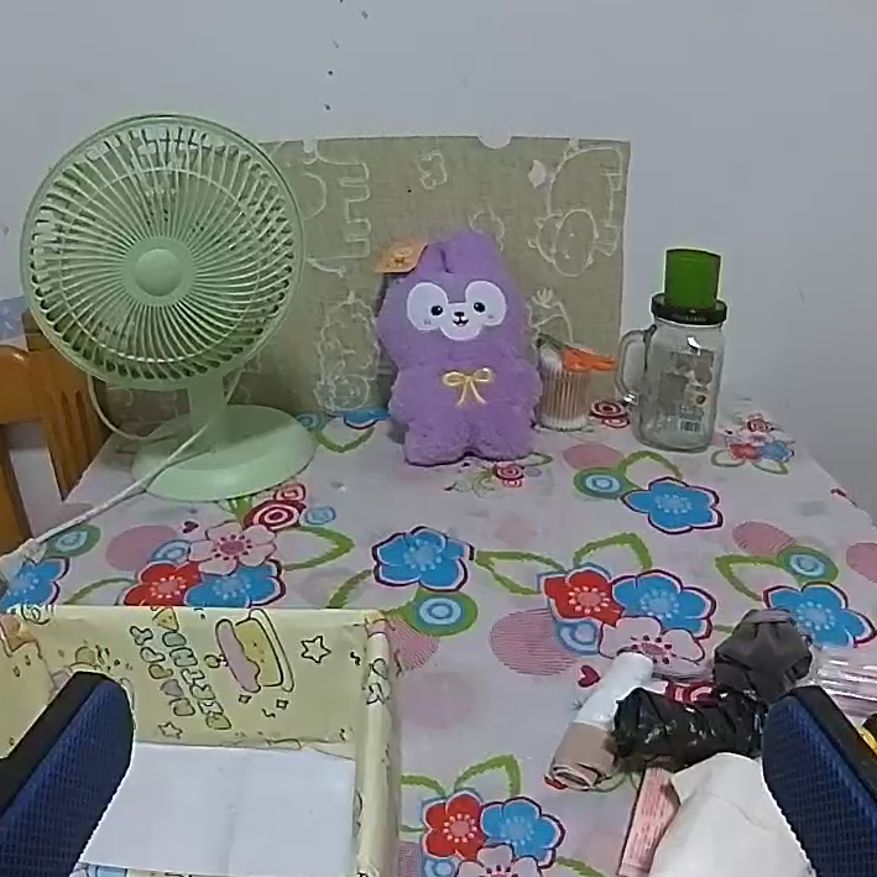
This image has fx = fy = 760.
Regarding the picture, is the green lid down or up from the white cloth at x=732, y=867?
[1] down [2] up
2
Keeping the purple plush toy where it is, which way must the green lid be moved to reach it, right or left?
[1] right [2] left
2
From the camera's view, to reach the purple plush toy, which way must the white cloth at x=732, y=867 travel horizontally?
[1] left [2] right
1
